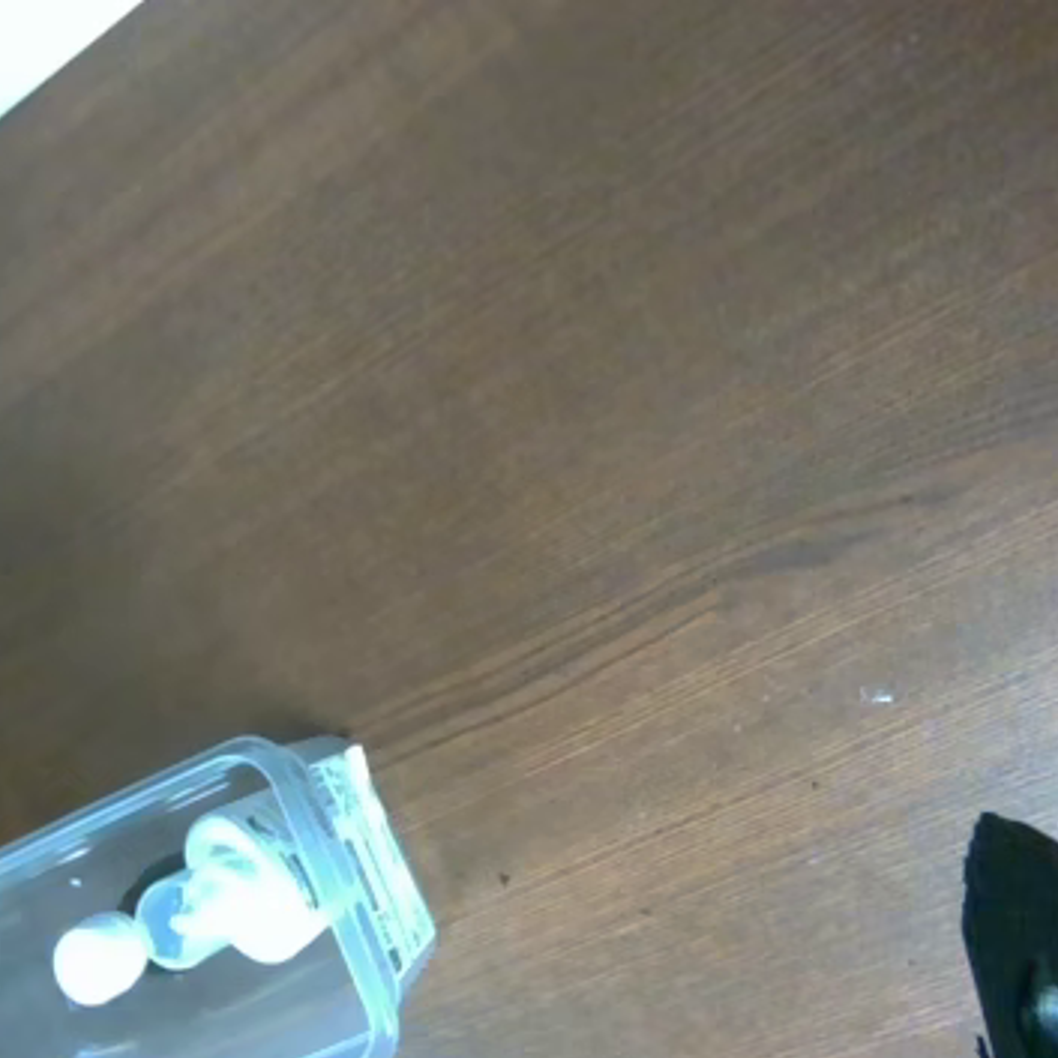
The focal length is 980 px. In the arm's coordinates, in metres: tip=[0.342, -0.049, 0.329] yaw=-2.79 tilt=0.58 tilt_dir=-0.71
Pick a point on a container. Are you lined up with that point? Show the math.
Container: at (244, 834)
Where the gripper would land: (663, 669)
Error right in the picture ≈ -0.148 m
Error up in the picture ≈ -0.061 m
Picture right, in the arm's axes = (cos(yaw), sin(yaw)) = (cos(-2.79), sin(-2.79)) = (-0.939, -0.344)
Picture up, in the arm's axes = (-sin(yaw), cos(yaw)) = (0.344, -0.939)
Move = error right × picture right + error up × picture up = -0.148 × (-0.939, -0.344) + (-0.061) × (0.344, -0.939) = (0.118, 0.108) m
Target = tip + move = (0.342, -0.049) + (0.118, 0.108) = (0.460, 0.059) m
Length of the move = √(0.118² + 0.108²) = 0.160 m
Lined up (within 0.02 m)? 0.160 ≥ 0.02, so no
